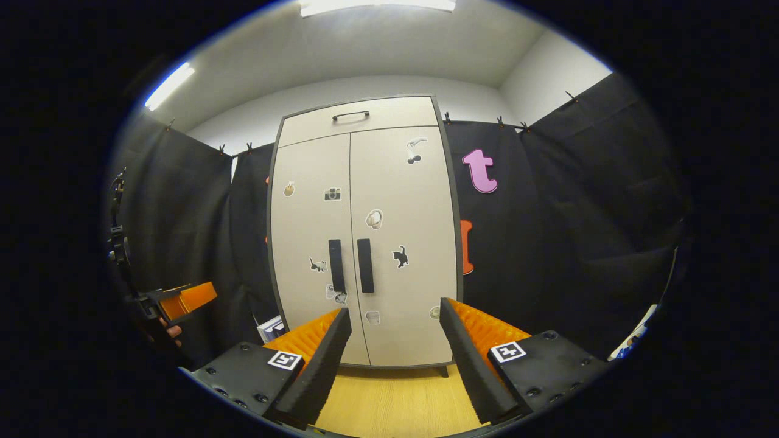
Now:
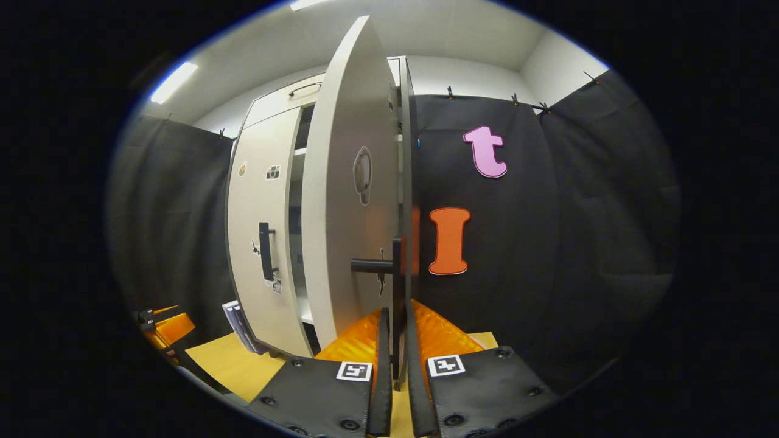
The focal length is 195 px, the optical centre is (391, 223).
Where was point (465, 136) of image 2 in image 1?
[463, 159]
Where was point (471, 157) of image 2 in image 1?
[469, 177]
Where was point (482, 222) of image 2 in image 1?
[481, 230]
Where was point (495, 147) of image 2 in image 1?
[487, 167]
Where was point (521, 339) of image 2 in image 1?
[525, 321]
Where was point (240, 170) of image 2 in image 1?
[286, 190]
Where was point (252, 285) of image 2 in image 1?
[306, 299]
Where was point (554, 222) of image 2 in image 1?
[537, 223]
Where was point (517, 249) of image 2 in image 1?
[510, 246]
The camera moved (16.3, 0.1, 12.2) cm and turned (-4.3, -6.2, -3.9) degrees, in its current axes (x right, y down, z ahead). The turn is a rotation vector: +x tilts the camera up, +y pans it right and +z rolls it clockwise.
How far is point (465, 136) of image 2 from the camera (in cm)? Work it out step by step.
Same point in image 1: (463, 159)
Lens distortion: too large to triangulate
Estimated depth ≈ 60.5 cm
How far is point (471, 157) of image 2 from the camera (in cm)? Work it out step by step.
Same point in image 1: (469, 177)
Lens distortion: too large to triangulate
Estimated depth ≈ 60.2 cm
